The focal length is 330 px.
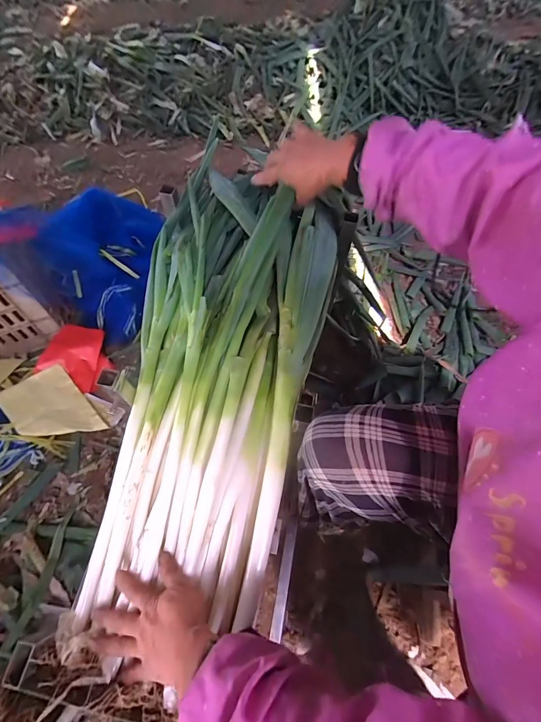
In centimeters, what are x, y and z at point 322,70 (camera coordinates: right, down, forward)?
(26.8, -150.7, 170.8)

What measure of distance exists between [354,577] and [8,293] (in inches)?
41.25

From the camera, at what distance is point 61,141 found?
1.601 m

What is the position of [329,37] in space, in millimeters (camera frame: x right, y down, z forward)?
(317, -1719, 1749)

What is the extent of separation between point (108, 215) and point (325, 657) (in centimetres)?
125.2

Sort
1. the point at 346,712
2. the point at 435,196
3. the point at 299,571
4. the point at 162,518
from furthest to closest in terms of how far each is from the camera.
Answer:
the point at 299,571
the point at 162,518
the point at 435,196
the point at 346,712

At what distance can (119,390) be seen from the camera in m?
0.474

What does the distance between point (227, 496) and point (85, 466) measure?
542 millimetres

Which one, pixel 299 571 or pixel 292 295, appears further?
pixel 299 571

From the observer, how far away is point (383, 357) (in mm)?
968

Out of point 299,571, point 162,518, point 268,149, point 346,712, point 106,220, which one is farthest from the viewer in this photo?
point 268,149

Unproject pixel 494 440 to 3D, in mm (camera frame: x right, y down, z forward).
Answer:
(206, 73, 302)

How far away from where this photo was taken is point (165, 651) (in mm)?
358

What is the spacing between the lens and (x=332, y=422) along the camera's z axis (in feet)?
1.192

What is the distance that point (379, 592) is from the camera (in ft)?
2.279

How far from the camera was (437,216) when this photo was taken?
1.223ft

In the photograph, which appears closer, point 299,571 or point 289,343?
point 289,343

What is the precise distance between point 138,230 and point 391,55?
5.438 ft

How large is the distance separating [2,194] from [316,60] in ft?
5.455

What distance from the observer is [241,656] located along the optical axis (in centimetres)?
30.4

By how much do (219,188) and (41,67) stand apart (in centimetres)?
213.6

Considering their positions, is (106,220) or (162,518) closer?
(162,518)

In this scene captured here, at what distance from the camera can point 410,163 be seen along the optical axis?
0.377 metres
